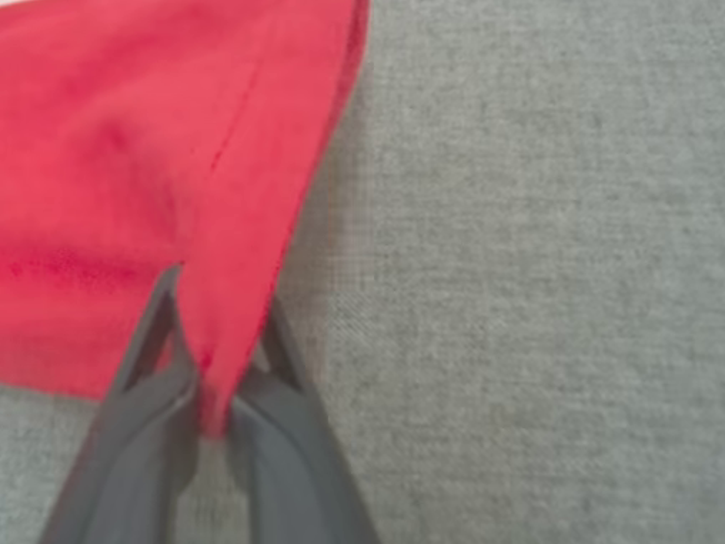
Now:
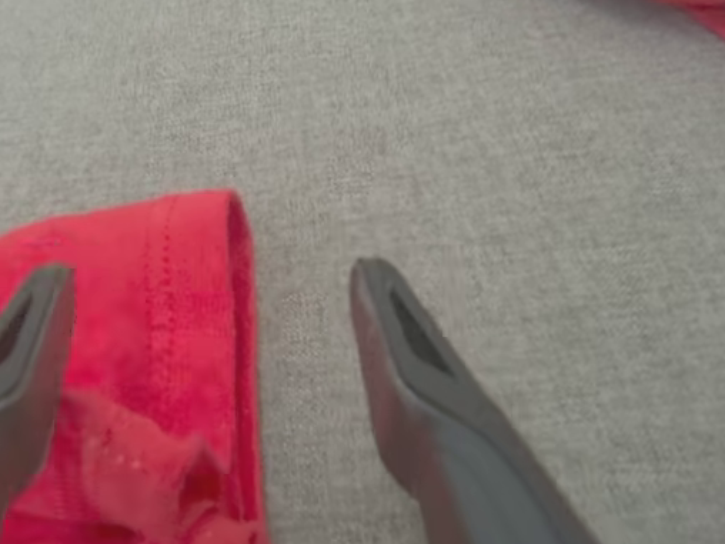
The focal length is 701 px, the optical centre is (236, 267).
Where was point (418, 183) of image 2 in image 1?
[585, 8]
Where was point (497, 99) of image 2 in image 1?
out of view
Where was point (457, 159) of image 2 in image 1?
out of view
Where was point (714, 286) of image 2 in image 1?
out of view
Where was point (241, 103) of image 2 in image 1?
out of view
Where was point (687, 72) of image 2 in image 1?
out of view
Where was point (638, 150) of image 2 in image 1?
out of view
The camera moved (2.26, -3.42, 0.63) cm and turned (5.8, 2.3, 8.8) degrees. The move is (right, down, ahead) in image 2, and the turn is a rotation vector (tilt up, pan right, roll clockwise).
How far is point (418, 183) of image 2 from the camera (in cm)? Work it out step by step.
Match in image 1: (585, 8)
Lens distortion: small
With the camera's turn undone = (585, 8) rotated by (-5.8, -2.3, -8.8) degrees = (504, 44)
Shift in y = 44 - 183 = -139 px
Pixels from centre = 44 - 267 = -223 px
Depth = (focal length * move down - pixels from centre * move ahead) / shift = (701 * (-3.42) - (-223) * 0.63) / (-139) = (-2397.42 - (-140.49)) / (-139) = -2256.93 / (-139) = 16.2 cm
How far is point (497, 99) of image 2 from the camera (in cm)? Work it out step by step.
Match in image 1: out of view, so can't triangulate
Depth by eye ~ 17.4 cm
